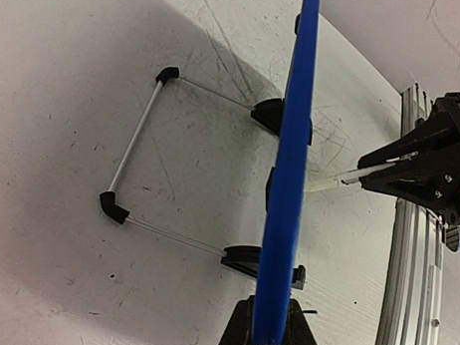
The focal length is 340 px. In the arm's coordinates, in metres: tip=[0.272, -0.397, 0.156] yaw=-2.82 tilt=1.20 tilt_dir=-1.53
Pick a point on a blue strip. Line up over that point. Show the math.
Blue strip: pixel (282, 221)
Spot straight below the gripper: (139, 330)
Gap right in the picture: about -0.027 m (measured parallel to the ground, though from here the point appears right of the landing spot)
Gap up in the picture: about 0.008 m
Picture right, in the arm's axes = (cos(yaw), sin(yaw)) = (cos(-2.82), sin(-2.82)) = (-0.949, -0.316)
Picture up, in the arm's axes = (-sin(yaw), cos(yaw)) = (0.316, -0.949)
Move = gap right * picture right + gap up * picture up = -0.027 * (-0.949, -0.316) + 0.008 * (0.316, -0.949) = (0.028, 0.001) m
Target = tip + move = (0.272, -0.397) + (0.028, 0.001) = (0.300, -0.396) m
Length of the move = sqrt(0.028^2 + 0.001^2) = 0.028 m
Lined up before the move (within 0.02 m)? 0.028 >= 0.02, so no
